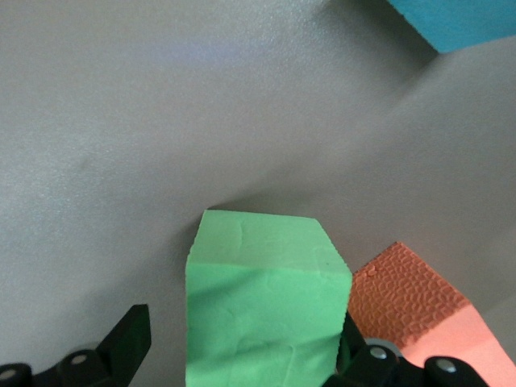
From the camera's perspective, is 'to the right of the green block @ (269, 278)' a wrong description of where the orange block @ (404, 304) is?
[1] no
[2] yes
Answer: [1]
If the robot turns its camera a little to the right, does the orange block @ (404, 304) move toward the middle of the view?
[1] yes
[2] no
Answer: [1]
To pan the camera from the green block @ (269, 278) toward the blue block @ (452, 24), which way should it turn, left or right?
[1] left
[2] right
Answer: [2]
